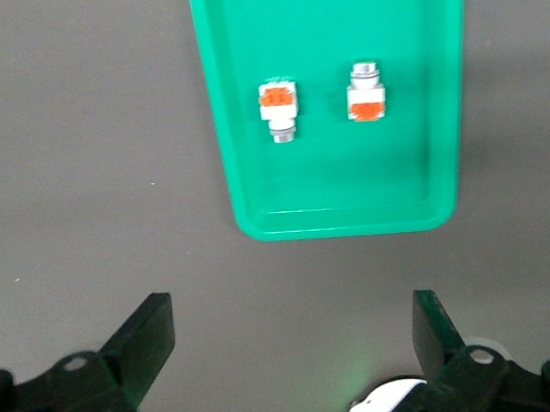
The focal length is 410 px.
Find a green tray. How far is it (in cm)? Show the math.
Pixel: (291, 7)
Edge pixels: (210, 96), (460, 71)
Size in the image = sqrt((460 - 210)^2 + (96 - 71)^2) = 251 px
Physical size: about 26.4 cm
Distance from the camera = focal length * physical size / size in the image = 410 * 26.4 / 251 = 43.1 cm
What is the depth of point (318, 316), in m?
0.598
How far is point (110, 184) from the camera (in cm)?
52.2
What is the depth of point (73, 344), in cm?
64.0
